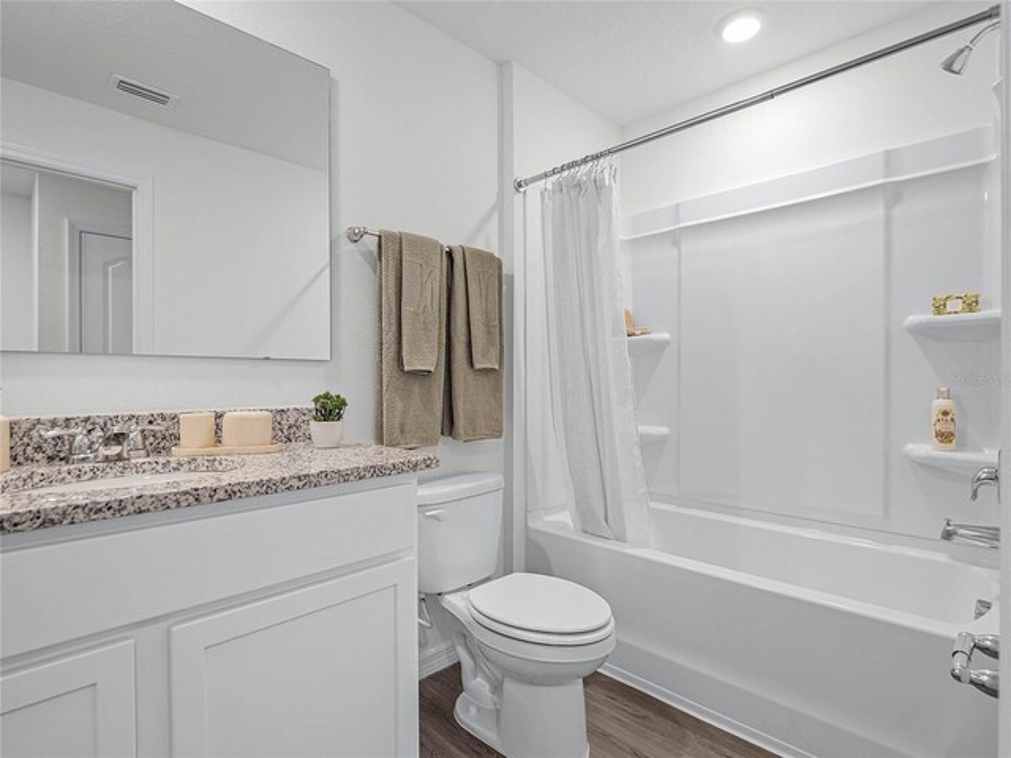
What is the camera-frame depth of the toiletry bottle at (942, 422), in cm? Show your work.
Opposite edges: (944, 387), (944, 450)
Actual size parallel to the image plane ~ 22.2 cm
Size in the image = 450 - 387 = 63 px
Focal length ~ 550 px
Distance from the camera = focal length * actual size / size in the image = 550 * 22.2 / 63 = 193.8 cm
